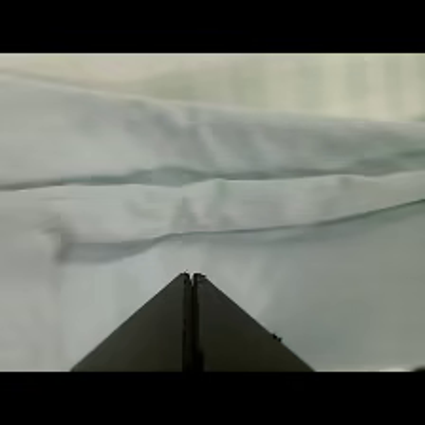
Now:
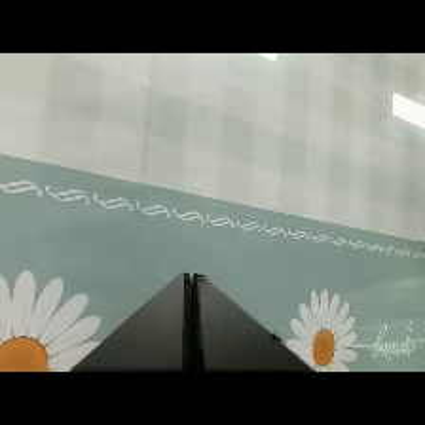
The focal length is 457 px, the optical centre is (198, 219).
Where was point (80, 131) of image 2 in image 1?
out of view
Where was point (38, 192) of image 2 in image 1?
out of view
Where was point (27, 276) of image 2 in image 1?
out of view
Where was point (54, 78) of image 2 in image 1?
out of view
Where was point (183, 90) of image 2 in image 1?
out of view
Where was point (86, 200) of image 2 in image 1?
out of view
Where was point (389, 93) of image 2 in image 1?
out of view
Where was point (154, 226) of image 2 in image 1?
out of view
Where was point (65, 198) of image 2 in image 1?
out of view
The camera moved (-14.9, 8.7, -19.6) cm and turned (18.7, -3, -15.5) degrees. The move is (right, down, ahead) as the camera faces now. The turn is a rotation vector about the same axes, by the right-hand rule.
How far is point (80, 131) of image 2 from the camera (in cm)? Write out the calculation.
In image 1: out of view, so can't triangulate
Depth by eye: about 32.0 cm
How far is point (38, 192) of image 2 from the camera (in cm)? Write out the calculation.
In image 1: out of view, so can't triangulate
Depth by eye: about 30.1 cm
